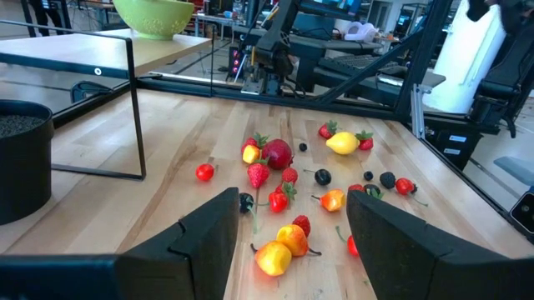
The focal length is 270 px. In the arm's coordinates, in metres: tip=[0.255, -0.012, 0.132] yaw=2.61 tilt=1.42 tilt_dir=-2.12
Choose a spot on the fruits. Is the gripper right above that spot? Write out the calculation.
Fruits: at (275, 200)
Spot straight below the gripper: below the image
Gap right in the image ≈ 0.017 m
Gap up in the image ≈ 0.194 m
Image right, in the arm's axes = (cos(yaw), sin(yaw)) = (cos(2.61), sin(2.61)) = (-0.862, 0.507)
Image up, in the arm's axes = (-sin(yaw), cos(yaw)) = (-0.507, -0.862)
Move = gap right · image right + gap up · image up = 0.017 · (-0.862, 0.507) + 0.194 · (-0.507, -0.862) = (-0.113, -0.159) m
New position = tip + move = (0.255, -0.012) + (-0.113, -0.159) = (0.142, -0.171) m
Distance to move = √((-0.113)² + (-0.159)²) = 0.195 m
Lined up (within 0.02 m)? 0.195 ≥ 0.02, so no
